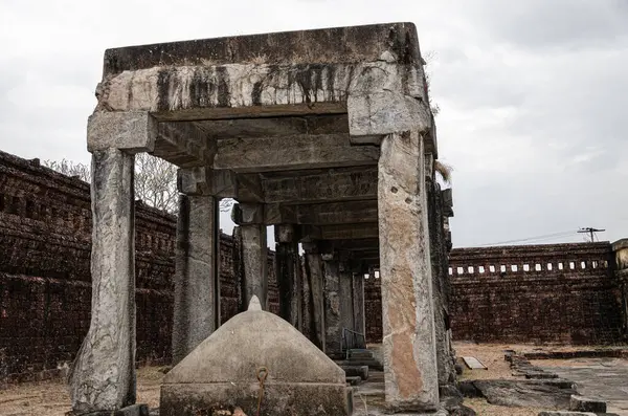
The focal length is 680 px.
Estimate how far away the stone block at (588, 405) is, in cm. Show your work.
Edge pixels: (569, 402), (607, 407)
Actual size ≈ 40.6 cm
Size in the image = √((607 − 569)² + (407 − 402)²) = 38 px
Distance from the camera = focal length × actual size ÷ size in the image = 680 × 40.6 ÷ 38 = 726.5 cm
